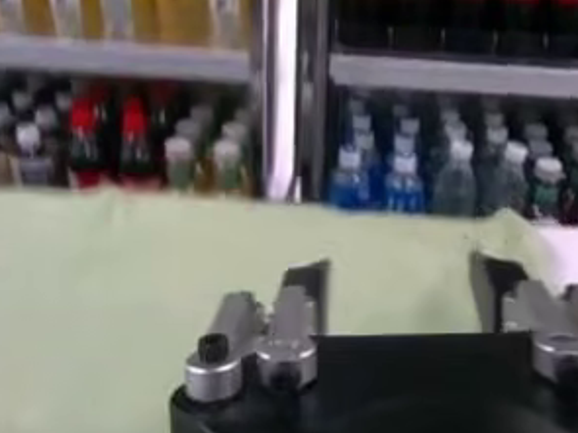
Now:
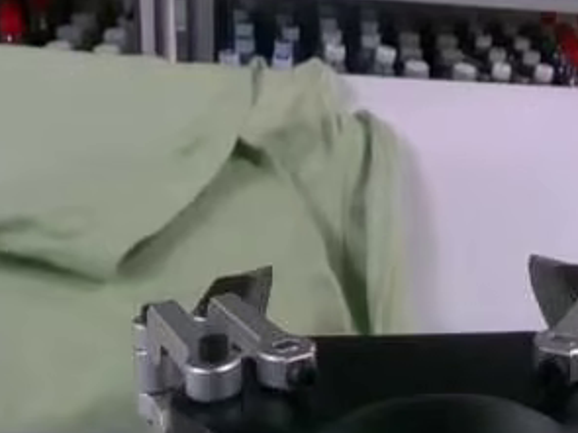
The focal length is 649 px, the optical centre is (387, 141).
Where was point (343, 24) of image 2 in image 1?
[465, 116]
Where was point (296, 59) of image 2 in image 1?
[420, 158]
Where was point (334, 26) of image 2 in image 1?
[456, 119]
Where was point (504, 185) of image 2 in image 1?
out of view
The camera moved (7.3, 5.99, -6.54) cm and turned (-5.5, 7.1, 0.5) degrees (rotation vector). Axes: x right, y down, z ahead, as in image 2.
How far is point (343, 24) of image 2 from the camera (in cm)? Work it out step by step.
Match in image 1: (465, 116)
Lens distortion: small
Without the rotation = (465, 116) rotated by (5.5, -7.1, -0.5) degrees = (384, 53)
Shift in x = 384 - 343 = 41 px
Pixels from centre = 384 - 387 = -3 px
Depth = (focal length * move right - pixels from centre * move ahead) / shift = (649 * 7.3 - (-3) * (-6.54)) / 41 = (4737.7 - 19.62) / 41 = 4718.08 / 41 = 115.1 cm
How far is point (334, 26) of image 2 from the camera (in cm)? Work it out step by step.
Match in image 1: (456, 119)
Lens distortion: small
Without the rotation = (456, 119) rotated by (5.5, -7.1, -0.5) degrees = (375, 56)
Shift in x = 375 - 334 = 41 px
Pixels from centre = 375 - 387 = -12 px
Depth = (focal length * move right - pixels from centre * move ahead) / shift = (649 * 7.3 - (-12) * (-6.54)) / 41 = (4737.7 - 78.48) / 41 = 4659.22 / 41 = 113.6 cm
